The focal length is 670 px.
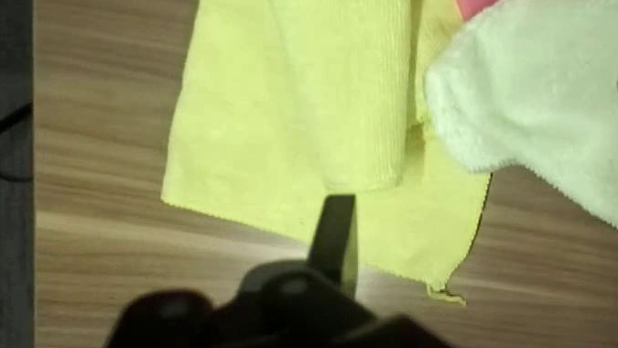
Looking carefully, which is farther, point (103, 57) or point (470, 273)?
point (103, 57)

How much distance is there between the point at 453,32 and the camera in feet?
0.977

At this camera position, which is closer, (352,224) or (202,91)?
(352,224)

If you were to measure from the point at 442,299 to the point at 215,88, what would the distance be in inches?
6.12

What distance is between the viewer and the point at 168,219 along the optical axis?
1.226 feet

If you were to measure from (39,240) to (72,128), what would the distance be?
0.067m

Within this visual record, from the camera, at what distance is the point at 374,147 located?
28.8 centimetres

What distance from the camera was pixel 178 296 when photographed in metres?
0.115

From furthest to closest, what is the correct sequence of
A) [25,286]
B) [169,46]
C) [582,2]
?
[25,286] → [169,46] → [582,2]

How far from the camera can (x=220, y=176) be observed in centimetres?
34.9

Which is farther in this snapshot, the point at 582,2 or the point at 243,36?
the point at 243,36

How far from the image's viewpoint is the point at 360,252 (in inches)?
13.41

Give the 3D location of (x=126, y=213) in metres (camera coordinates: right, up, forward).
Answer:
(-0.095, -0.020, 0.380)

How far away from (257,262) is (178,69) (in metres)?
0.108

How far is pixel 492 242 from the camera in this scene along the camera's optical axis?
12.90 inches

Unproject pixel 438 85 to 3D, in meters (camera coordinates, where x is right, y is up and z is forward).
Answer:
(0.056, 0.038, 0.287)

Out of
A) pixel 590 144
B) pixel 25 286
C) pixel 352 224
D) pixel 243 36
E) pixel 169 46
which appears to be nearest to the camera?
pixel 352 224

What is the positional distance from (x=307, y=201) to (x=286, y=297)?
0.228 m

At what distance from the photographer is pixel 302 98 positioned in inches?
11.72

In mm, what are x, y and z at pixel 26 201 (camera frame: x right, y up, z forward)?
(-487, -45, 1271)

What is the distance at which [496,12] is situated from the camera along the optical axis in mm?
279

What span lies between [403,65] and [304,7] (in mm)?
48
